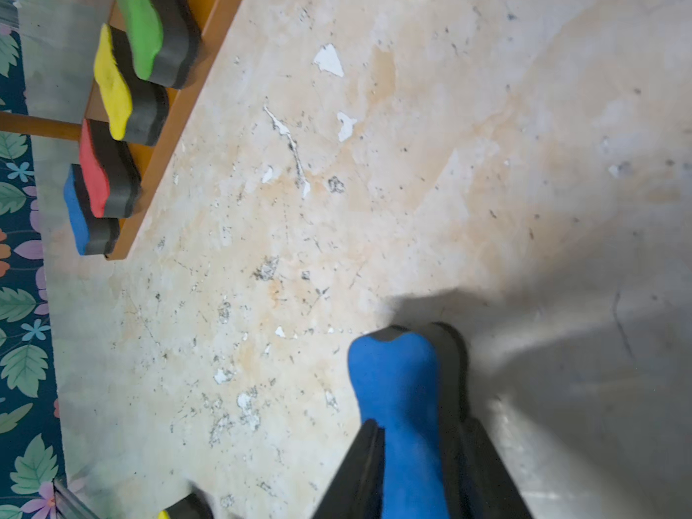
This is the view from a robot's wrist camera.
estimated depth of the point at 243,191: 19.9 centimetres
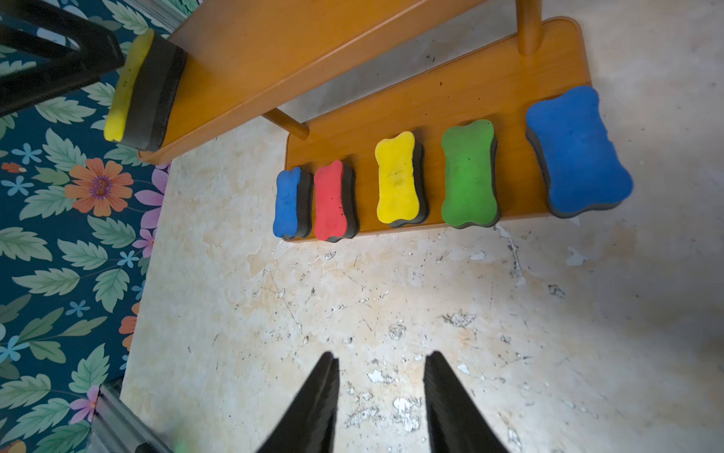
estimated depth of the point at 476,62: 21.1 centimetres
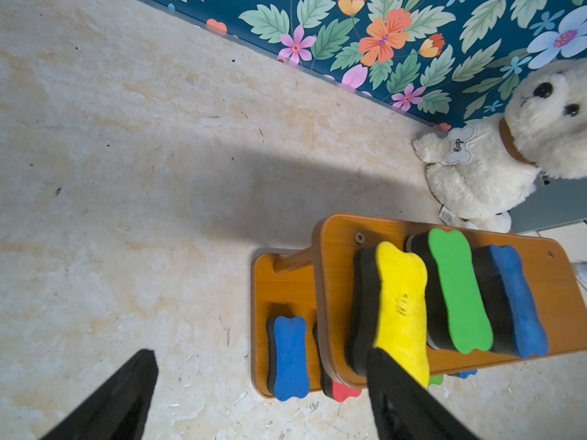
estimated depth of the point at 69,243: 20.5 centimetres
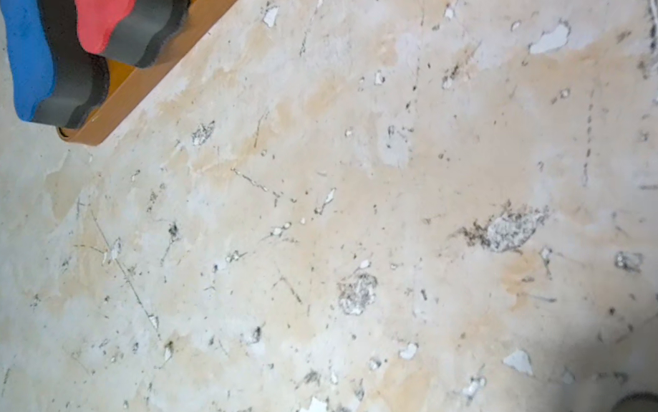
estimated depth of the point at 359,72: 15.4 centimetres
